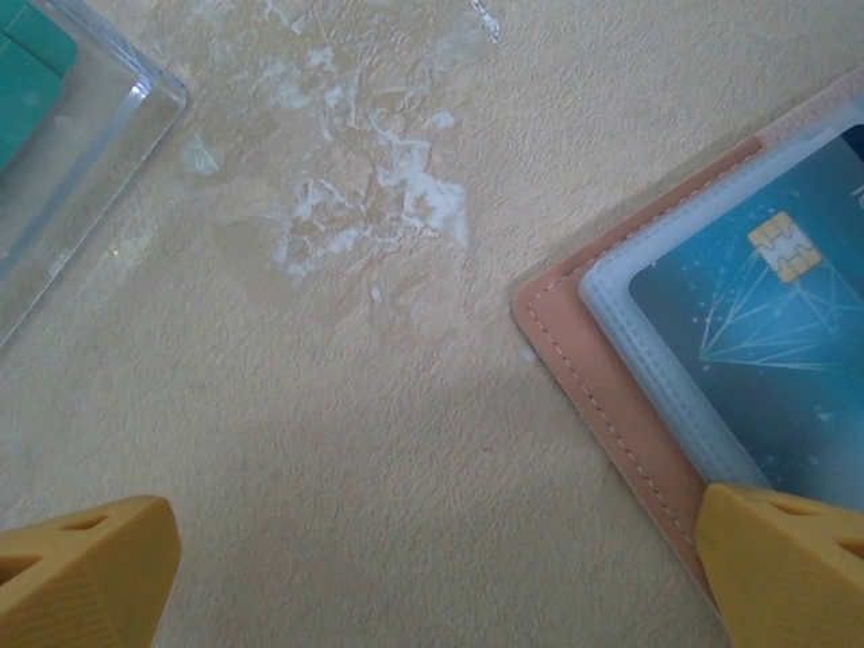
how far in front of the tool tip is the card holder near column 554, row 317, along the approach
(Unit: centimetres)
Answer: roughly 2.6cm
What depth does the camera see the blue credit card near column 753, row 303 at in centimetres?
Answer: roughly 9.1cm
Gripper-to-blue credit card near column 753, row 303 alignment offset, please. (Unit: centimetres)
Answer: right by 5.6cm, up by 3.5cm
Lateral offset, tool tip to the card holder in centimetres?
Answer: right by 2.5cm
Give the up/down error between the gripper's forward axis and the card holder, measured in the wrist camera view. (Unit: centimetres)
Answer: up by 2.6cm
